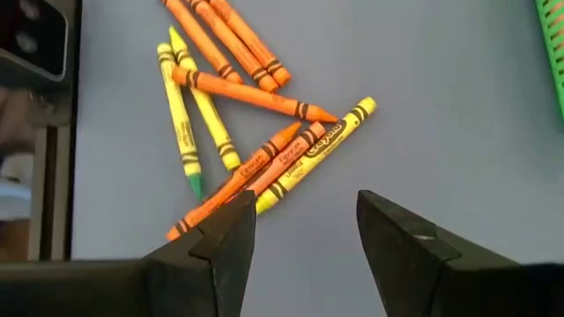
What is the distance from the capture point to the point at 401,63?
0.168m

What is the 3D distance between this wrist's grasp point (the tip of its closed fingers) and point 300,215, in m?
0.047

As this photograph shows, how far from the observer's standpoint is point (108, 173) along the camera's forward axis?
0.158 m

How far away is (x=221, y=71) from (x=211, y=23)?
3.2 cm

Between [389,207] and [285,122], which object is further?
[285,122]

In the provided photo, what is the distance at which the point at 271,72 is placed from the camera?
16.4cm

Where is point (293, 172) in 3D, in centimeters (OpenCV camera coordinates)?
(0.7, 0.8, 15.1)

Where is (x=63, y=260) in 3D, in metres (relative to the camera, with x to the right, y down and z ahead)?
(-0.114, 0.054, 0.150)

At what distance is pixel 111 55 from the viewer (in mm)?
169

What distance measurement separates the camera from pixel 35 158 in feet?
0.513

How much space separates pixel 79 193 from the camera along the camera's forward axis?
0.157 meters

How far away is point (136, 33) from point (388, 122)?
158 mm

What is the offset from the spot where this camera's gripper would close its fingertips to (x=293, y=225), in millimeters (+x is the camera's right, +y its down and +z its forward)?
(-3, 18, 44)

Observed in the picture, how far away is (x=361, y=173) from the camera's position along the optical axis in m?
0.158

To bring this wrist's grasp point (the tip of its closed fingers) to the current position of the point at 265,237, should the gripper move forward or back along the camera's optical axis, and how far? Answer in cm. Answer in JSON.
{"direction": "forward", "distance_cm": 4.3}

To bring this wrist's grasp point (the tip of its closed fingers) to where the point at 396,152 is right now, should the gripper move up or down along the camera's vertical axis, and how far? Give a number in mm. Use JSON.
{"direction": "up", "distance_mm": 21}

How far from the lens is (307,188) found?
0.513ft

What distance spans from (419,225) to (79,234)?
0.167 meters

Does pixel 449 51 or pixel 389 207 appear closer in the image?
pixel 389 207

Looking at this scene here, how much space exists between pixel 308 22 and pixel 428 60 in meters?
0.074

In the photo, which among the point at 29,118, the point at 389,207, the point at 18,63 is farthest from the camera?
the point at 29,118

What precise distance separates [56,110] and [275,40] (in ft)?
0.424

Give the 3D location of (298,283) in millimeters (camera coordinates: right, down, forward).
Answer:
(9, 65, 149)

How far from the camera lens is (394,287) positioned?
0.081m

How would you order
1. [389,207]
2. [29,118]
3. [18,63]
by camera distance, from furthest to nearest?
[29,118] > [18,63] > [389,207]

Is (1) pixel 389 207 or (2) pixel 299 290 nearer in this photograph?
(1) pixel 389 207

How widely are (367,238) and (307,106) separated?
0.270ft
